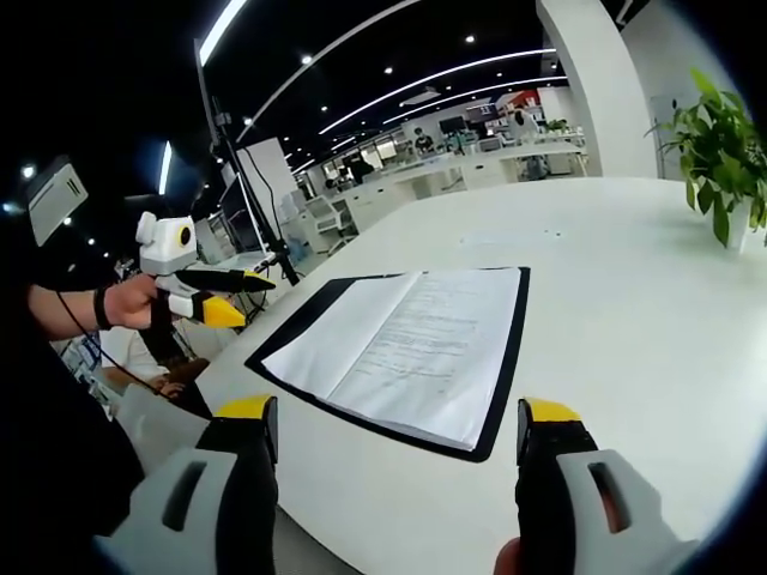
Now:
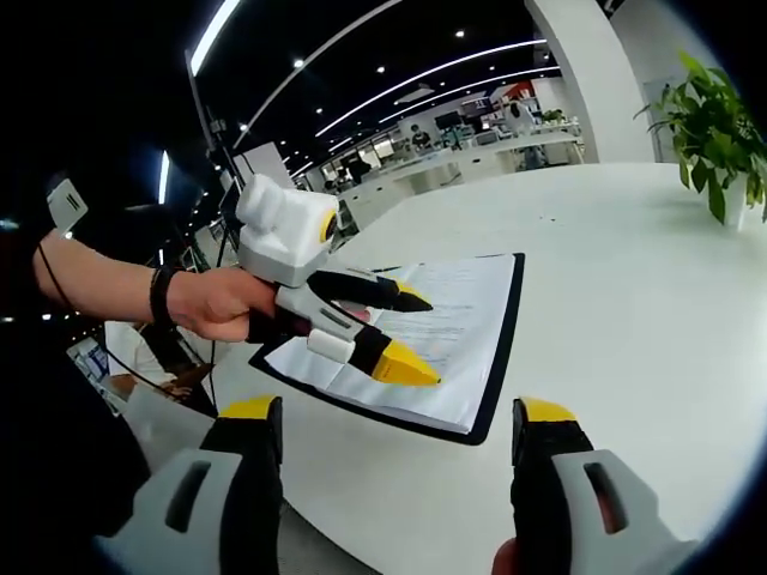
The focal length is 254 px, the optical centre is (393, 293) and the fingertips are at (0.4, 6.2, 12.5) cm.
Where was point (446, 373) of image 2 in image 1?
[450, 390]
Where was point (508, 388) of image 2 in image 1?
[512, 406]
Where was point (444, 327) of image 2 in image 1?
[447, 341]
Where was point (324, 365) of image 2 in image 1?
[324, 374]
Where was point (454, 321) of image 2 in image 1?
[458, 335]
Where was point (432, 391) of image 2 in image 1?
[435, 407]
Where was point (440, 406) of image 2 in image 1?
[444, 423]
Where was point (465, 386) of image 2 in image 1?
[470, 404]
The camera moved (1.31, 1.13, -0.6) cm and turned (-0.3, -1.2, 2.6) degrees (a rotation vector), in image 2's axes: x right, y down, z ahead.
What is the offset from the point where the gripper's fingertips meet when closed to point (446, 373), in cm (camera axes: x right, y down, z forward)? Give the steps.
Match in image 1: (450, 390)
Lens distortion: too large to triangulate
Depth by eye ≈ 24.2 cm
Right of the camera ≈ 5.3 cm
Down from the camera ≈ 8.1 cm
Offset = (right, down, depth) - fingertips = (5.3, 8.1, 24.2) - (0.4, 6.2, 12.5) = (4.9, 1.9, 11.7) cm
Between the fingers? no
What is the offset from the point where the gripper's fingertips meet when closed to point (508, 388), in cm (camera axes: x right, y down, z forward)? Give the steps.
Match in image 1: (512, 406)
Lens distortion: too large to triangulate
Depth by eye ≈ 20.9 cm
Right of the camera ≈ 10.8 cm
Down from the camera ≈ 9.0 cm
Offset = (right, down, depth) - fingertips = (10.8, 9.0, 20.9) - (0.4, 6.2, 12.5) = (10.4, 2.8, 8.4) cm
Between the fingers? no
